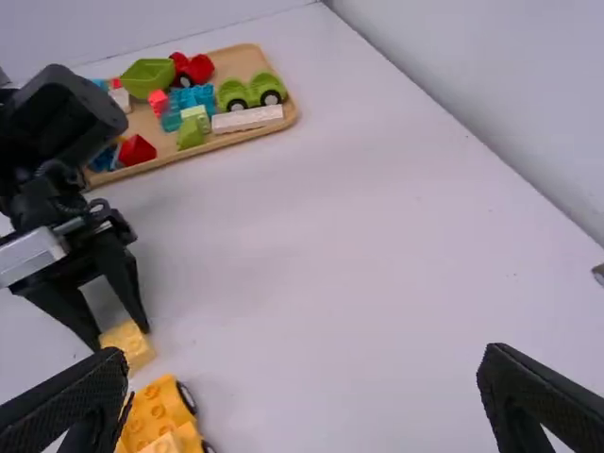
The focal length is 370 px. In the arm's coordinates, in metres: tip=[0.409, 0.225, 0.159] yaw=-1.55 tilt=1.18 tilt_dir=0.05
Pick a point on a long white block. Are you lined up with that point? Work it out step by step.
Long white block: at (247, 119)
Spot straight below the gripper: below the picture
Error right in the picture: about -0.090 m
Error up in the picture: about 0.400 m
Picture right, in the arm's axes = (cos(yaw), sin(yaw)) = (cos(-1.55), sin(-1.55)) = (0.021, -1.000)
Picture up, in the arm's axes = (-sin(yaw), cos(yaw)) = (1.000, 0.021)
Move = error right * picture right + error up * picture up = -0.090 * (0.021, -1.000) + 0.400 * (1.000, 0.021) = (0.398, 0.098) m
Target = tip + move = (0.409, 0.225) + (0.398, 0.098) = (0.807, 0.323) m
Length of the move = sqrt(0.398^2 + 0.098^2) = 0.410 m
Lined up (within 0.02 m)? 0.410 >= 0.02, so no
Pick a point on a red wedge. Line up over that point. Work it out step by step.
Red wedge: at (137, 152)
Spot straight below the gripper: below the picture
Error right in the picture: about -0.220 m
Error up in the picture: about 0.336 m
Picture right, in the arm's axes = (cos(yaw), sin(yaw)) = (cos(-1.55), sin(-1.55)) = (0.021, -1.000)
Picture up, in the arm's axes = (-sin(yaw), cos(yaw)) = (1.000, 0.021)
Move = error right * picture right + error up * picture up = -0.220 * (0.021, -1.000) + 0.336 * (1.000, 0.021) = (0.331, 0.227) m
Target = tip + move = (0.409, 0.225) + (0.331, 0.227) = (0.740, 0.452) m
Length of the move = sqrt(0.331^2 + 0.227^2) = 0.401 m
Already lined up (within 0.02 m)? 0.401 >= 0.02, so no
